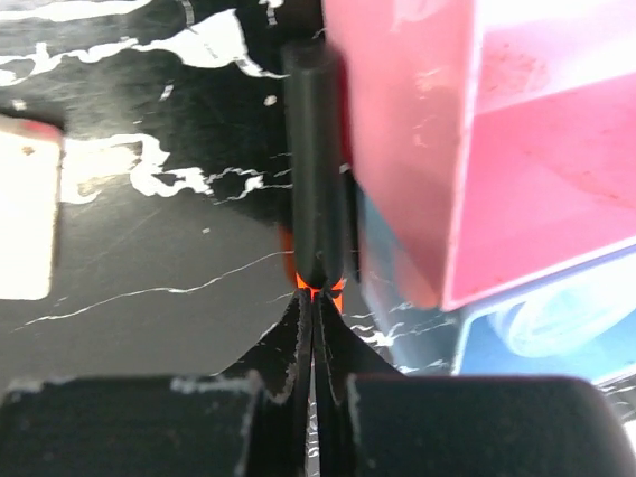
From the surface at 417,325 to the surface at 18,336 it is 140 mm.
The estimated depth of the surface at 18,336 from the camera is 156 mm.
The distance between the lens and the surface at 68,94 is 114 mm.
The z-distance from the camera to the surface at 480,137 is 143 mm.
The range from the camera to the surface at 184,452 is 30 mm.
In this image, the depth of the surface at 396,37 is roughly 82 mm.
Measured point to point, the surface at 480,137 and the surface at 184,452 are 137 mm apart.
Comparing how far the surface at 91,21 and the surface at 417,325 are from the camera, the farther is the surface at 417,325.
